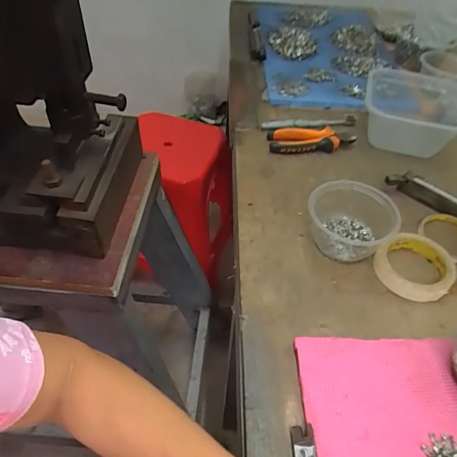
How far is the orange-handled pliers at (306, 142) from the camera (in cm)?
68.2
